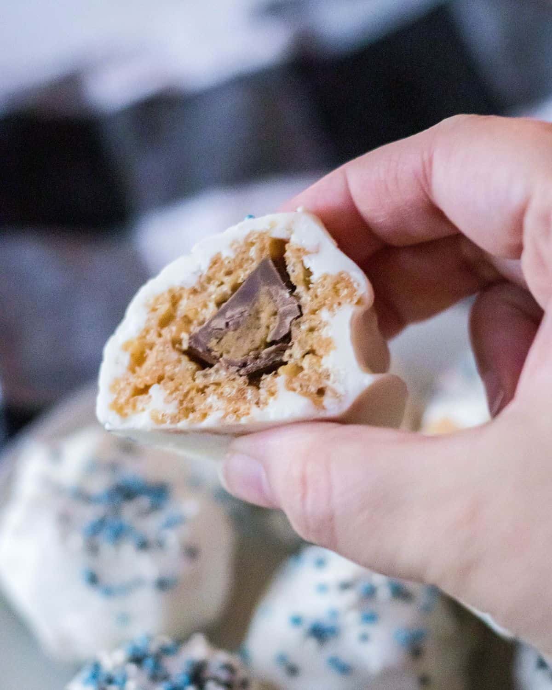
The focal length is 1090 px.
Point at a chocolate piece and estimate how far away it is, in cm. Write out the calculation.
Position in the image: (250, 324)
Endpoints: (215, 363), (284, 283)
Apparent size = √((284 - 215)² + (363 - 283)²) = 106 px
Real size ≈ 2.1 cm
Distance from the camera = focal length × real size / apparent size = 1090 × 2.1 / 106 = 21.6 cm
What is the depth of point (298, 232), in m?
0.216
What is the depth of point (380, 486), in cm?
19.1
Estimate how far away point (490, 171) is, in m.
0.209
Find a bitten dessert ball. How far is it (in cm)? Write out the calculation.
Position in the image: (248, 342)
Endpoints: (99, 383), (372, 308)
Apparent size = √((372 - 99)² + (383 - 308)²) = 283 px
Real size ≈ 5.6 cm
Distance from the camera = focal length × real size / apparent size = 1090 × 5.6 / 283 = 21.6 cm
